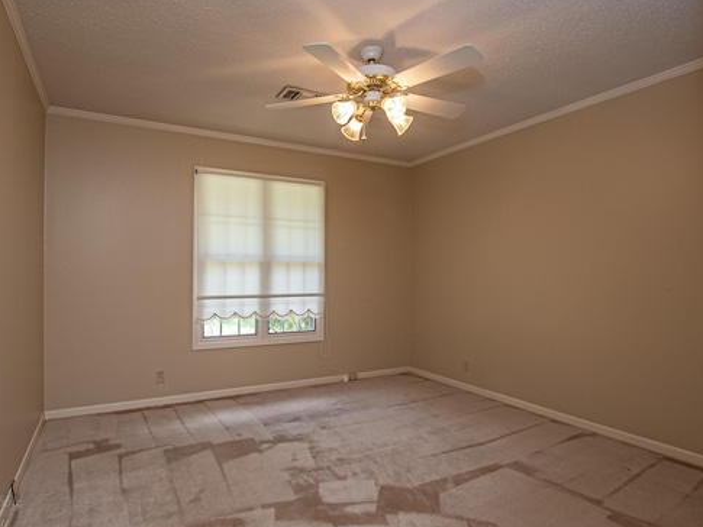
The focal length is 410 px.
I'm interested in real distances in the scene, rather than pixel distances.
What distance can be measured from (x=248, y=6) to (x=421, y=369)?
4.32 metres

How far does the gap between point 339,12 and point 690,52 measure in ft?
7.52

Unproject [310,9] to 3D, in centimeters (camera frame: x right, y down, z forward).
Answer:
(-23, -137, 223)

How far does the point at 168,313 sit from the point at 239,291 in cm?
72

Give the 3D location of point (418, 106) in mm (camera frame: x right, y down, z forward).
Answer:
(424, -1029, 2760)

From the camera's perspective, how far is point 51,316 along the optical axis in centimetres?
330

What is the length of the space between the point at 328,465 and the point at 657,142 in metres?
3.26

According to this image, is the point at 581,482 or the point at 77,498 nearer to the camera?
the point at 77,498

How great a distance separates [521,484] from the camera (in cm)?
258

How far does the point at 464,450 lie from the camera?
9.93 feet

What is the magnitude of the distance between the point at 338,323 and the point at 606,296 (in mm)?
2616

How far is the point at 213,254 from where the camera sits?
4045 millimetres

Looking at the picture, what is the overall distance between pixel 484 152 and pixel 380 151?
1.16m

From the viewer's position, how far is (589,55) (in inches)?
113

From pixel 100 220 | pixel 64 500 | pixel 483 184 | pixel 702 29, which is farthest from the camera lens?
pixel 483 184

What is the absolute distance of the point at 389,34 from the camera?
2.50 m

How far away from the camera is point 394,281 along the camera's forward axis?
5300mm

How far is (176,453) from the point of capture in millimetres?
2758

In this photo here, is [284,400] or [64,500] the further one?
[284,400]

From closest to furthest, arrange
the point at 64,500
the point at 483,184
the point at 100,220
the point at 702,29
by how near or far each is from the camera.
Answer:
1. the point at 64,500
2. the point at 702,29
3. the point at 100,220
4. the point at 483,184

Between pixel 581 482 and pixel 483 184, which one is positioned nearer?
pixel 581 482

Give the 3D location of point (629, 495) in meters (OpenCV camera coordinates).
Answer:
(1.60, 1.35, 2.52)

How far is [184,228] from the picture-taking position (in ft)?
12.9
